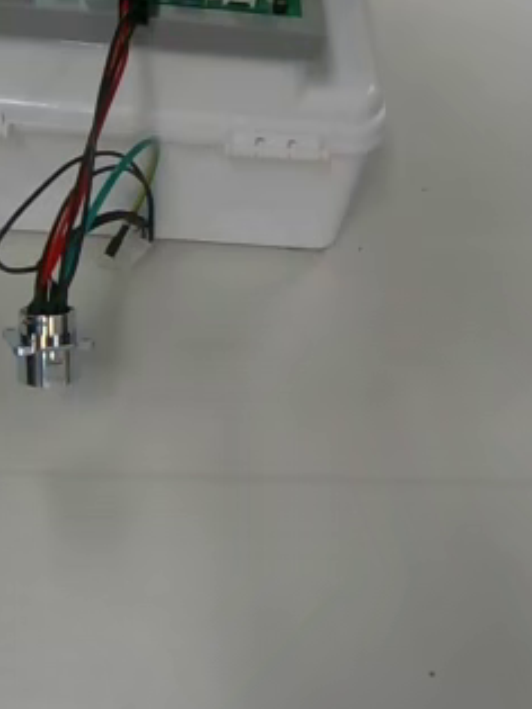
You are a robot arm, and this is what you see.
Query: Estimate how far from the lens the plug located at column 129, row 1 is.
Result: 35.0 cm.
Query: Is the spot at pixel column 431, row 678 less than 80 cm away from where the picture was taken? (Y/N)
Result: Y.
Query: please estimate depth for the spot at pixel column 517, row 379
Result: 45.8 cm.
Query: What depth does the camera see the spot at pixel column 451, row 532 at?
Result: 40.4 cm.
